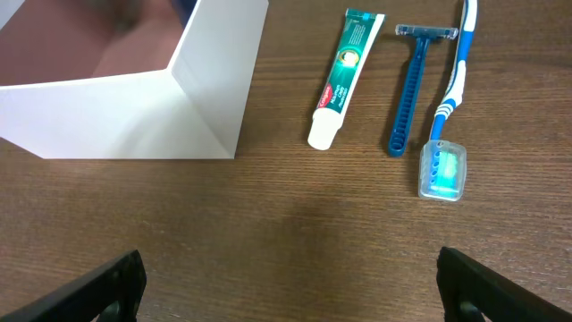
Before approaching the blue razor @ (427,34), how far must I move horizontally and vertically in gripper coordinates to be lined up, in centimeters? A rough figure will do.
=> Right by 11 centimeters, then up by 7 centimeters.
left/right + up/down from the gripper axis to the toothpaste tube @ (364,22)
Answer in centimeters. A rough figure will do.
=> Right by 7 centimeters, then up by 8 centimeters.
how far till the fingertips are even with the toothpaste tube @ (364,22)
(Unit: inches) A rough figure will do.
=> 8 inches.
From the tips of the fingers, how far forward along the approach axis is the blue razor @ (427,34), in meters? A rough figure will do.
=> 0.17 meters.
